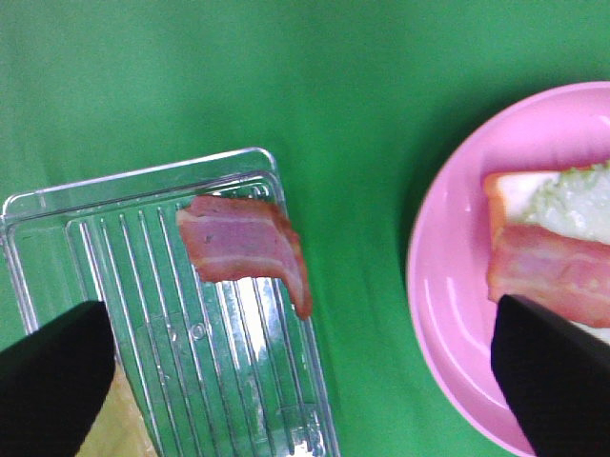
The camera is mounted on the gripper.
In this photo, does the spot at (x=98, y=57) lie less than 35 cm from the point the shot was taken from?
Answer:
yes
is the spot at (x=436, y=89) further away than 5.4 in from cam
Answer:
yes
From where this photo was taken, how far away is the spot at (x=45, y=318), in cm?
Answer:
27.8 cm
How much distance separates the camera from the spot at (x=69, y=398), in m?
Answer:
0.099 m
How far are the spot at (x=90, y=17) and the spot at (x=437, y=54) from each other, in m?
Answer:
0.195 m
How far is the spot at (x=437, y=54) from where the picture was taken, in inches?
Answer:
10.6 in
